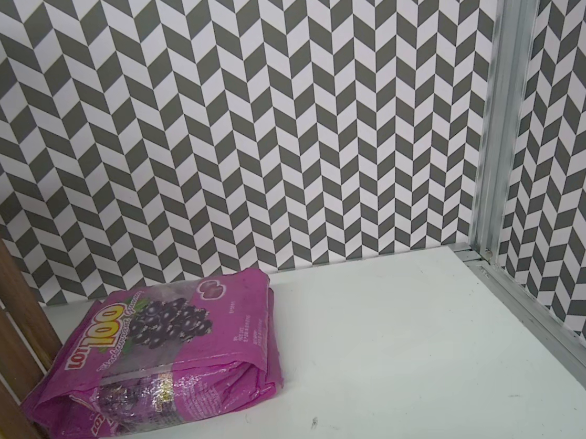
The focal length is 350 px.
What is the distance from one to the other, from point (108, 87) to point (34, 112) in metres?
0.079

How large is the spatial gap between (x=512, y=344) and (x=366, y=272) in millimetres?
186

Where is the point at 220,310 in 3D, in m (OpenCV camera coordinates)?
(-0.060, 0.075, 0.303)

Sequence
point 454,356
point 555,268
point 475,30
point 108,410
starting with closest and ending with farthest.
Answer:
1. point 108,410
2. point 454,356
3. point 555,268
4. point 475,30

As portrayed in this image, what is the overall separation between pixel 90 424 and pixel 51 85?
31.5 cm

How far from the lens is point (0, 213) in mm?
442

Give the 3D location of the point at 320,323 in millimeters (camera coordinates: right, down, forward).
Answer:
(31, 105, 363)

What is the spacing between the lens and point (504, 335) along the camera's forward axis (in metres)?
0.316

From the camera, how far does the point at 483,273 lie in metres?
0.438

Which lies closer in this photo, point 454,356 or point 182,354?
point 182,354

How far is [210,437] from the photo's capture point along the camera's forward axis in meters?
0.253

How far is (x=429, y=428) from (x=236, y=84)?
37.0 cm

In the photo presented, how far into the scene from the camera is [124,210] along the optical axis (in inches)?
17.93

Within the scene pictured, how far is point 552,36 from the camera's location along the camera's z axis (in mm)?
364

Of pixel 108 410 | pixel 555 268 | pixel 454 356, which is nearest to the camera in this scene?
pixel 108 410

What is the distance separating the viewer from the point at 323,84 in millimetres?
424

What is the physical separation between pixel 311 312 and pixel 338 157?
0.187m

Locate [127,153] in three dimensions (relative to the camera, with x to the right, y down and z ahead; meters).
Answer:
(-0.182, -0.065, 0.434)

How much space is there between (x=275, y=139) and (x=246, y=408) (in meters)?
0.284

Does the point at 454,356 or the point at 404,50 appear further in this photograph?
the point at 404,50

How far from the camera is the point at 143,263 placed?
47.9cm

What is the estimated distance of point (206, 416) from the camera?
0.264 meters

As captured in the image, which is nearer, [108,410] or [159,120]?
[108,410]
